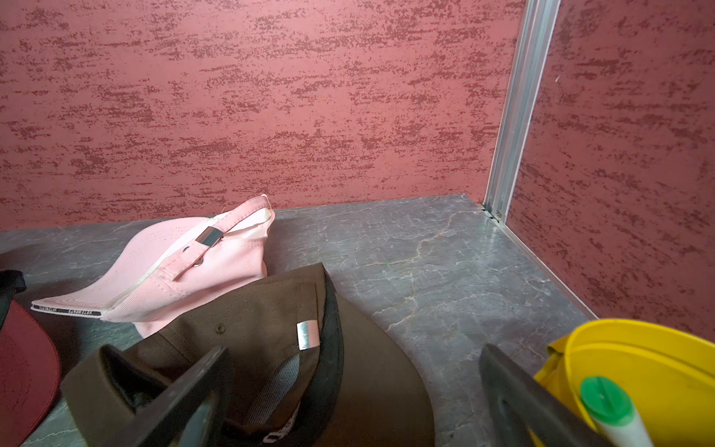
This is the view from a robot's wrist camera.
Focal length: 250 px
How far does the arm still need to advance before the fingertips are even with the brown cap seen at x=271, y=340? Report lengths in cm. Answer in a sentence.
The approach depth from the fingertips to the brown cap seen at x=271, y=340 is about 8.8cm.

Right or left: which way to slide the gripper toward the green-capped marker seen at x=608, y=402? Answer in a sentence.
To center on the green-capped marker seen at x=608, y=402, the arm must translate right.

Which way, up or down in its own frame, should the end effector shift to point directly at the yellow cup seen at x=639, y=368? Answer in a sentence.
In the gripper's frame, the vertical direction toward the yellow cup seen at x=639, y=368 is down.

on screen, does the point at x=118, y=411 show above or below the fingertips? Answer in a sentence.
The point at x=118, y=411 appears below the fingertips in the image.

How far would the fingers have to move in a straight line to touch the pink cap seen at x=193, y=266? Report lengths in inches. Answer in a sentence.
Right now, the pink cap seen at x=193, y=266 is 8.2in from the gripper tips.

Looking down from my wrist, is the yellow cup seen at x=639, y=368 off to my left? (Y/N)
N

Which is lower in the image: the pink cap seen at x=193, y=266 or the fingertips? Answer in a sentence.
The fingertips are lower in the image.

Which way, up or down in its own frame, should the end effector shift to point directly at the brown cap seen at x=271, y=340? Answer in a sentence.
In the tool frame, the vertical direction toward the brown cap seen at x=271, y=340 is down.

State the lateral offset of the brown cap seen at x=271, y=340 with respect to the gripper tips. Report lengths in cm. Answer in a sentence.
Measured sideways from the fingers, the position of the brown cap seen at x=271, y=340 is 7.3cm to the left.

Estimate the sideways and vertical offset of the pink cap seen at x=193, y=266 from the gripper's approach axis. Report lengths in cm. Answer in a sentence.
To center the pink cap seen at x=193, y=266 on the tool axis, the gripper moves 15.2cm to the left and 5.6cm down.

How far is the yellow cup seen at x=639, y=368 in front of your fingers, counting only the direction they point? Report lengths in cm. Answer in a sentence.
The approach-axis offset between the TCP and the yellow cup seen at x=639, y=368 is 1.7cm.

